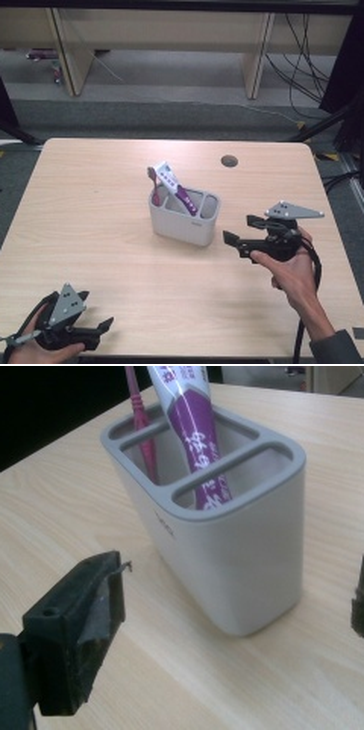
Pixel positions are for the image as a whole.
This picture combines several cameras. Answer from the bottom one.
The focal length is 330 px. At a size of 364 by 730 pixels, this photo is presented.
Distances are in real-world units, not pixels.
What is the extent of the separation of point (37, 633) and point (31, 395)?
628mm

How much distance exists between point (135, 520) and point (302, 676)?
0.739ft

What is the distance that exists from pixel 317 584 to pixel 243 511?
124mm

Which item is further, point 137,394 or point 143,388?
point 143,388

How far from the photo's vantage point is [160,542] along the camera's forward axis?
0.864 feet

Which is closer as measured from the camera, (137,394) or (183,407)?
(183,407)

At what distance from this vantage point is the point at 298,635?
0.21 meters

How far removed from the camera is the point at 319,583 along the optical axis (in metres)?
0.24

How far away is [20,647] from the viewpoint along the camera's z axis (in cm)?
6.7

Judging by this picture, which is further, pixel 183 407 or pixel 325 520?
pixel 325 520

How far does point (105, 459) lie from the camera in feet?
1.52

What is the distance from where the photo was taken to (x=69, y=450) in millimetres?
516

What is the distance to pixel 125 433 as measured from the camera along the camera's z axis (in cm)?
25.0

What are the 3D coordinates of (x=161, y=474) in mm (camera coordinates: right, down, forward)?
(-15, -54, 246)

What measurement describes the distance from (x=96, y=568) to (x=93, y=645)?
0.02m

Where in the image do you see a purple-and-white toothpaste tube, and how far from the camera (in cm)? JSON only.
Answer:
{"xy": [187, 427], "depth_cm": 20.2}

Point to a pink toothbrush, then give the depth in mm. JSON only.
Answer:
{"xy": [139, 424], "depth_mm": 243}

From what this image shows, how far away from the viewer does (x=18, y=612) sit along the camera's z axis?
0.991 feet

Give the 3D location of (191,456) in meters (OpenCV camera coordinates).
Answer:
(0.006, -0.055, 0.198)
